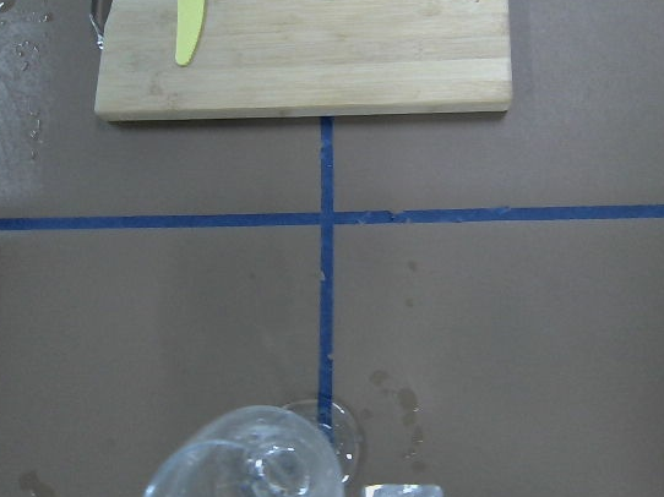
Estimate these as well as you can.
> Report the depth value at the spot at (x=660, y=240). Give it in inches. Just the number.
15.5
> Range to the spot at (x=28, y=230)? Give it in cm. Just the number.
46.8
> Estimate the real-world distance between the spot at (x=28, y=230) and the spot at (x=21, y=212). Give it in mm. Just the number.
18
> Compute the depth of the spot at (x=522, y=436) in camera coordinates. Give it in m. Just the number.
0.385
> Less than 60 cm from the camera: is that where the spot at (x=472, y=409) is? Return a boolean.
true
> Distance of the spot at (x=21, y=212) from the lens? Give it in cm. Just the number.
47.2
